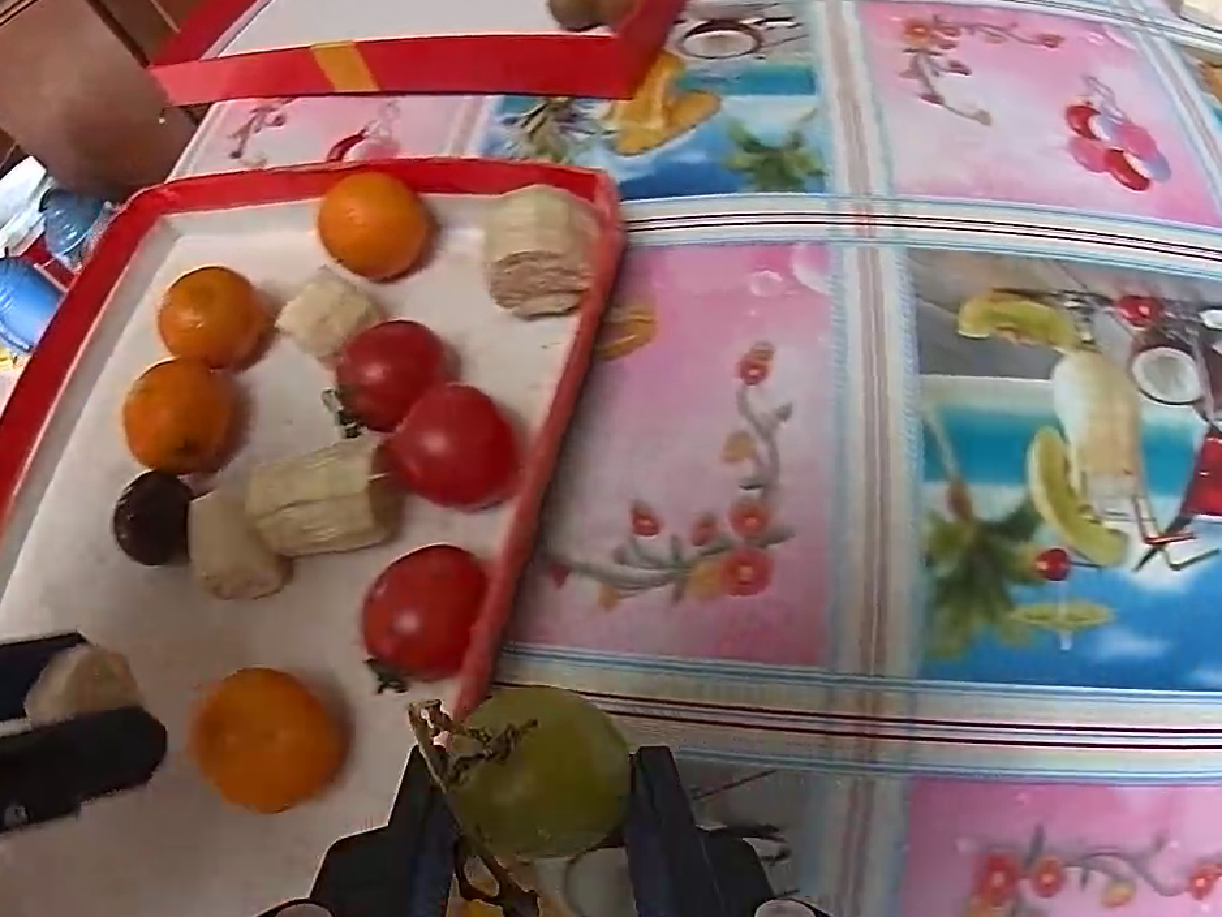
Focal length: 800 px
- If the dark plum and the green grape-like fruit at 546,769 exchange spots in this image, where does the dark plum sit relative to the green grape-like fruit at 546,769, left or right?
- right
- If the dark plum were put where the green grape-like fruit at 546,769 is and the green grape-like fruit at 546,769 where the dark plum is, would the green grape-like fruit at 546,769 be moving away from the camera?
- yes
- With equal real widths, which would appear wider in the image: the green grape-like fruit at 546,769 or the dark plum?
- the green grape-like fruit
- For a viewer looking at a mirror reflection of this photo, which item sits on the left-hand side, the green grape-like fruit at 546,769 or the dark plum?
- the green grape-like fruit
